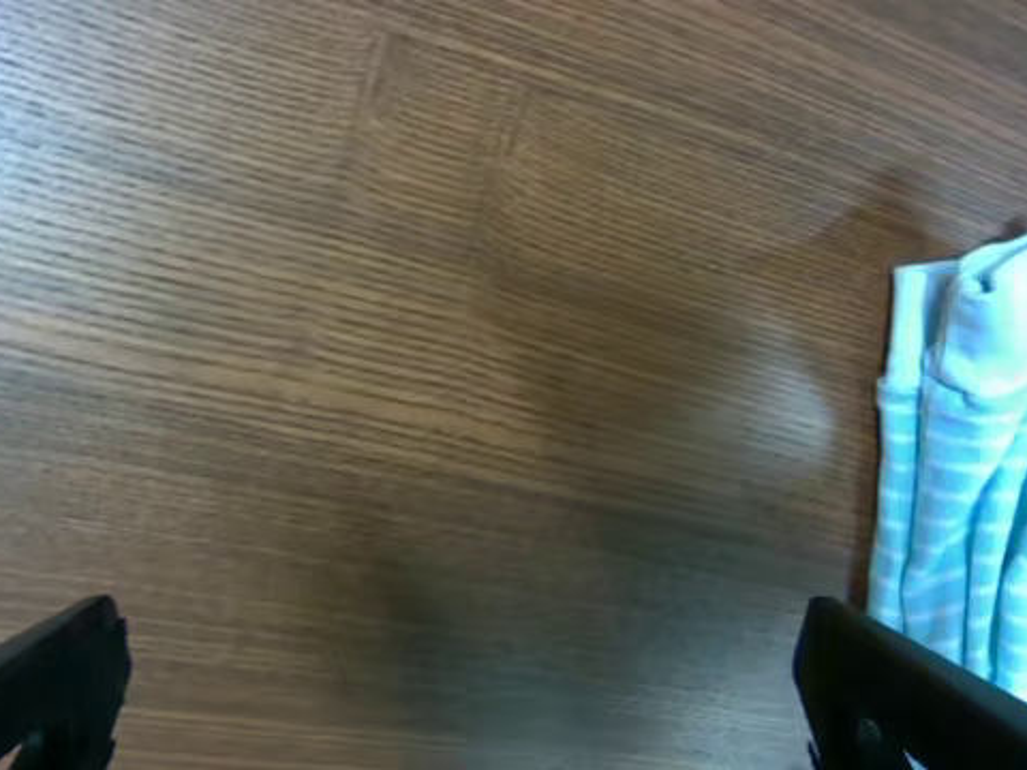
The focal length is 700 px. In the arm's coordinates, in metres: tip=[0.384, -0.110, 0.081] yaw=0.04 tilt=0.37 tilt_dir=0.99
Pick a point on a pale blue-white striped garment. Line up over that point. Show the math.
Pale blue-white striped garment: pixel (1015, 381)
Where the gripper would land: (387, 459)
Gap right in the picture ≈ 0.170 m
Gap up in the picture ≈ 0.020 m
Picture right, in the arm's axes = (cos(yaw), sin(yaw)) = (cos(0.04), sin(0.04)) = (0.999, 0.040)
Picture up, in the arm's axes = (-sin(yaw), cos(yaw)) = (-0.040, 0.999)
Move = gap right · picture right + gap up · picture up = 0.170 · (0.999, 0.040) + 0.020 · (-0.040, 0.999) = (0.169, 0.027) m
New position = tip + move = (0.384, -0.110) + (0.169, 0.027) = (0.553, -0.083) m
Distance to move = √(0.169² + 0.027²) = 0.171 m
Lined up already (within 0.02 m)? 0.171 ≥ 0.02, so no
